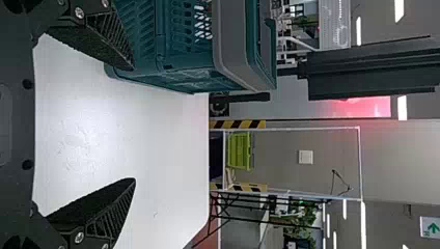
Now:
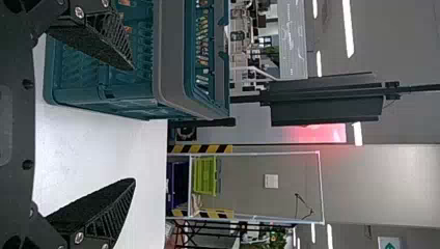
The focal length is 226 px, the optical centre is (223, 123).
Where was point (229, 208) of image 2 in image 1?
[263, 182]
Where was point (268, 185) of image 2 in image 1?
[302, 160]
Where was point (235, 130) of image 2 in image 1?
[268, 105]
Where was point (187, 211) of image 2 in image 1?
[221, 184]
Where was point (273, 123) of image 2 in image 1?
[310, 97]
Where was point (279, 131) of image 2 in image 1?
[316, 105]
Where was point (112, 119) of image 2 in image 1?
[162, 93]
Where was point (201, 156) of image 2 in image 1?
[235, 131]
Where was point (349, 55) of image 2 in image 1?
[397, 18]
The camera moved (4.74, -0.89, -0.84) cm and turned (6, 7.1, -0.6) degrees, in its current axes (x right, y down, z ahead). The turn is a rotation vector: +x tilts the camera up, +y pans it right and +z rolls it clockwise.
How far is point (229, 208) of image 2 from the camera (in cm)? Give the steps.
Match in image 1: (263, 182)
Lens distortion: small
Without the rotation = (263, 182) rotated by (-6, -7.1, 0.6) degrees = (235, 207)
Shift in x = 235 − 229 = 6 px, too small to triangulate
Depth ≈ 221.6 cm
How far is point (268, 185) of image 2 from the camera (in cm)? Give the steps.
Match in image 1: (302, 160)
Lens distortion: small
Without the rotation = (302, 160) rotated by (-6, -7.1, 0.6) degrees = (273, 184)
Shift in x = 273 − 268 = 5 px, too small to triangulate
Depth ≈ 216.7 cm
